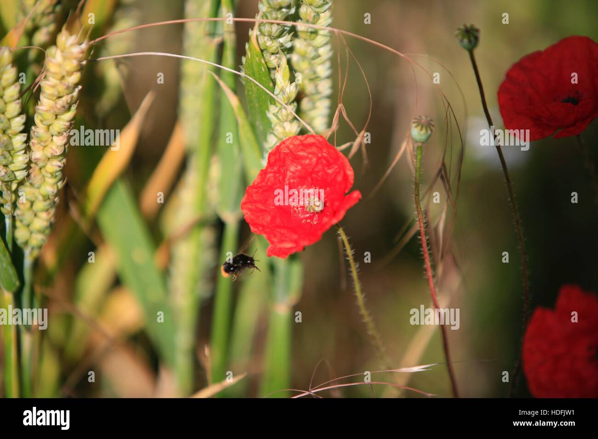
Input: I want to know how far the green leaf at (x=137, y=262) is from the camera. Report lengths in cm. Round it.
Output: It's roughly 27 cm from the lens.
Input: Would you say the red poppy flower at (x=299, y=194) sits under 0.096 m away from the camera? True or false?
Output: false
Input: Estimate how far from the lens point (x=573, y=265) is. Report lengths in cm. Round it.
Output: 29 cm.
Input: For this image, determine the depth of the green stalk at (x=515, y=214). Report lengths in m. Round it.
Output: 0.24 m from the camera.
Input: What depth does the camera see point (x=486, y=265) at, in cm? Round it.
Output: 30 cm.
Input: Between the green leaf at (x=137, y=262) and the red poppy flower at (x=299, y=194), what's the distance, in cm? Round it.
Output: It comes to 9 cm.
